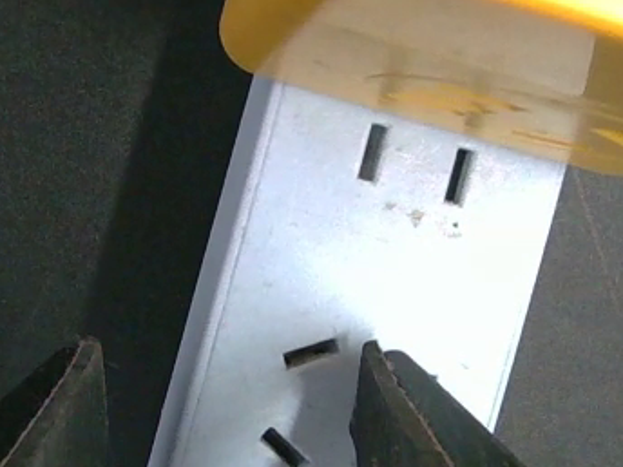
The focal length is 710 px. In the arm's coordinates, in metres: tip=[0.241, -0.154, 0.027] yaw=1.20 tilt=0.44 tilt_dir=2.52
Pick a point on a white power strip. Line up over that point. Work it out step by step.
White power strip: pixel (366, 227)
Where the gripper would land: (230, 388)
Error right in the picture ≈ 0.017 m
Error up in the picture ≈ 0.022 m
Picture right, in the arm's axes = (cos(yaw), sin(yaw)) = (cos(1.20), sin(1.20)) = (0.362, 0.932)
Picture up, in the arm's axes = (-sin(yaw), cos(yaw)) = (-0.932, 0.362)
Move = error right × picture right + error up × picture up = 0.017 × (0.362, 0.932) + 0.022 × (-0.932, 0.362) = (-0.014, 0.024) m
Target = tip + move = (0.241, -0.154) + (-0.014, 0.024) = (0.227, -0.130) m
Length of the move = √((-0.014)² + 0.024²) = 0.028 m
Lined up already (within 0.02 m)? 0.028 ≥ 0.02, so no
